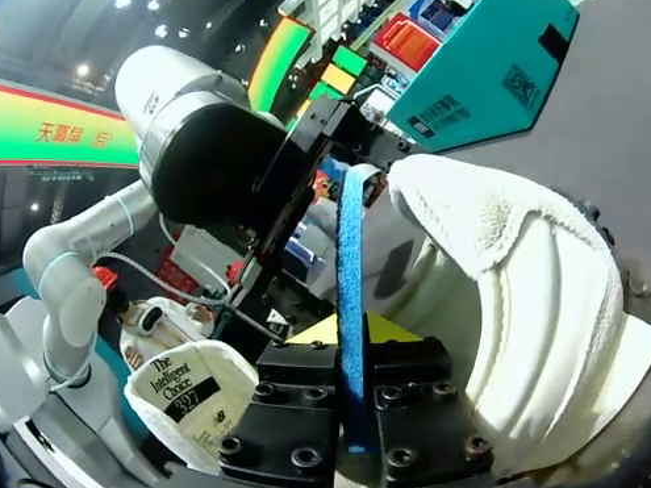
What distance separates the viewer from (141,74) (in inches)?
7.21

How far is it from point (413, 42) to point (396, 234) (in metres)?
7.577

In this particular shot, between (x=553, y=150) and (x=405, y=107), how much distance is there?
308 millimetres

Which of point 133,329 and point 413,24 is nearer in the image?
point 133,329

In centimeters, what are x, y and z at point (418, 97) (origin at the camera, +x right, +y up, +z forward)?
(14.2, 22.4, 37.0)

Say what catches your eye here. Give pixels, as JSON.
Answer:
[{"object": "white shoe tongue", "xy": [520, 292]}]

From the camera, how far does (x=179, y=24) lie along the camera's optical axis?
154.69 inches

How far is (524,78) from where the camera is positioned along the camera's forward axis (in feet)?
0.716

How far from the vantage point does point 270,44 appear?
5721 mm

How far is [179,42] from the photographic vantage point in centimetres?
431.9

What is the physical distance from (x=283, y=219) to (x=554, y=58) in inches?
15.30

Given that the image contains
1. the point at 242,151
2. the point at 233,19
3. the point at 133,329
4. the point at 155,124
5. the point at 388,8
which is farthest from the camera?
the point at 388,8

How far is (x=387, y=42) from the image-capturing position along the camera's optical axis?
5.888m

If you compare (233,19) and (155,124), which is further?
(233,19)

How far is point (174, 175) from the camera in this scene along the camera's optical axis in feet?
0.367

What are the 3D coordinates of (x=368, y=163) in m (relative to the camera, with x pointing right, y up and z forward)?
(0.023, 0.043, 0.146)

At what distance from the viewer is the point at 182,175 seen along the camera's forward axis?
0.115 m

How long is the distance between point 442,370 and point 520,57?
13.62 inches
